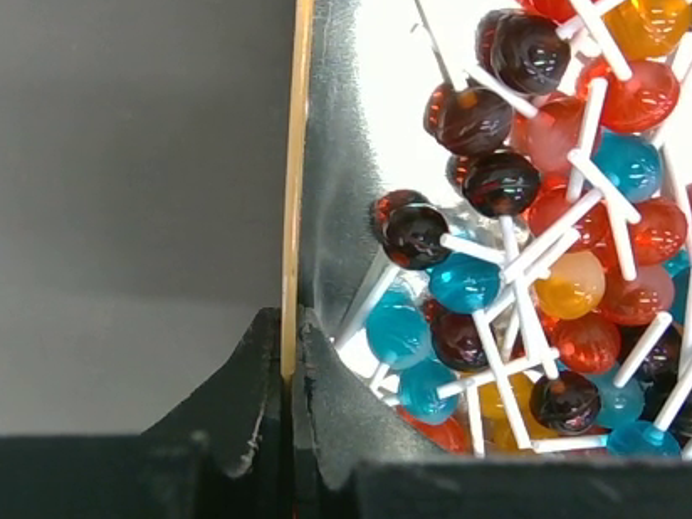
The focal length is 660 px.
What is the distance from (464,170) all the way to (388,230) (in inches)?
0.87

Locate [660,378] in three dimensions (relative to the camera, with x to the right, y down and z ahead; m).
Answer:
(0.080, 0.030, 0.174)

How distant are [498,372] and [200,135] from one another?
0.09m

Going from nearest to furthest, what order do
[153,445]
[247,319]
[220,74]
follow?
1. [153,445]
2. [220,74]
3. [247,319]

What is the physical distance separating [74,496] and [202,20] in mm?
118

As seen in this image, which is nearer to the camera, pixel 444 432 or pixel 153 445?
pixel 153 445

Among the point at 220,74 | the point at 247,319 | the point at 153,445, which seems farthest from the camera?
the point at 247,319

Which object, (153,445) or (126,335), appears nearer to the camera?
(153,445)

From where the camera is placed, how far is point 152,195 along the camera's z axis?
0.478ft

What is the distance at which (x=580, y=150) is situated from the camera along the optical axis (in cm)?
14.6

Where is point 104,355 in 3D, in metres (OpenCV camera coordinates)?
(-0.061, 0.024, 0.162)

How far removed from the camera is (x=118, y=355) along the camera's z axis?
162 mm

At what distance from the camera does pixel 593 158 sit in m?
0.15

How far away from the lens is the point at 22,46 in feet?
0.43

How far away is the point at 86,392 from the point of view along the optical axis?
166 mm

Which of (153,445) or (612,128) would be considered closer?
(153,445)

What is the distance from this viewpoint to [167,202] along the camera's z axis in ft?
0.48

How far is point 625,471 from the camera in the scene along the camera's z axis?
3.5 centimetres

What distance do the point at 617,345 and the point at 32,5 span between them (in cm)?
15.6

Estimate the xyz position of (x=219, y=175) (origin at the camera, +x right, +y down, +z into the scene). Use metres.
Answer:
(-0.028, -0.019, 0.144)

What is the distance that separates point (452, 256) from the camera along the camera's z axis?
15.8cm

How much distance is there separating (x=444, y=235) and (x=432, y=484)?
0.399 feet

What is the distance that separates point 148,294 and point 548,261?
0.10 meters
